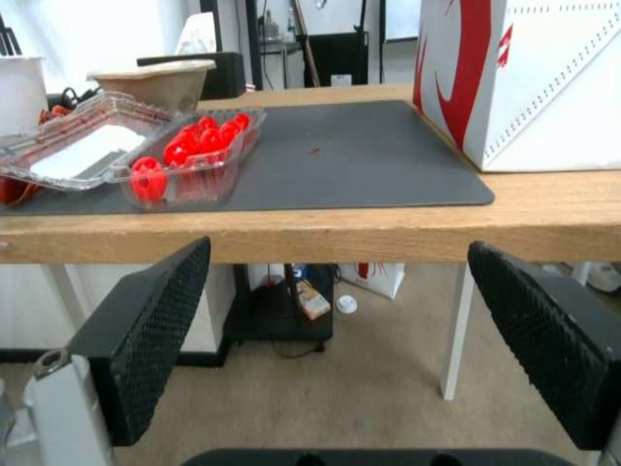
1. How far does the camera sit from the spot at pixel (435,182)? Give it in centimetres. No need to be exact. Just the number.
26
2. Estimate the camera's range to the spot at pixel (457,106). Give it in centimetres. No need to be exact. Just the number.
32
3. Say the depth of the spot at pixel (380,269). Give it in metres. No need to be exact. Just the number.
1.42
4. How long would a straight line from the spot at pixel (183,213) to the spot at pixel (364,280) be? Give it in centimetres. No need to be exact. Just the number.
129
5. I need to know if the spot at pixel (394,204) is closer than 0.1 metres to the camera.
no
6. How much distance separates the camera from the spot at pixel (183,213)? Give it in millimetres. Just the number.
255
